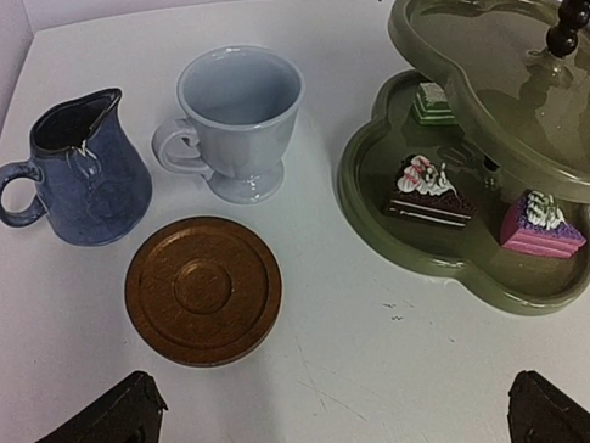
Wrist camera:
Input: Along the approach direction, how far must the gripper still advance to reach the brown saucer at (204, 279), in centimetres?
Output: 15.7 centimetres.
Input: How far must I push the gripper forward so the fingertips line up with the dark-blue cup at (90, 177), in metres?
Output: 0.162 metres.
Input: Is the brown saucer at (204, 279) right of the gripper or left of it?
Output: Left.
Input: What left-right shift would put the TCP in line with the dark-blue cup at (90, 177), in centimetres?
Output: Left: 16.6 centimetres.
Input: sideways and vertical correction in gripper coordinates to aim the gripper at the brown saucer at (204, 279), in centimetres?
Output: Left: 9.2 centimetres, then down: 8.6 centimetres.
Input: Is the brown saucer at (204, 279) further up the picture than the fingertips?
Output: Yes.
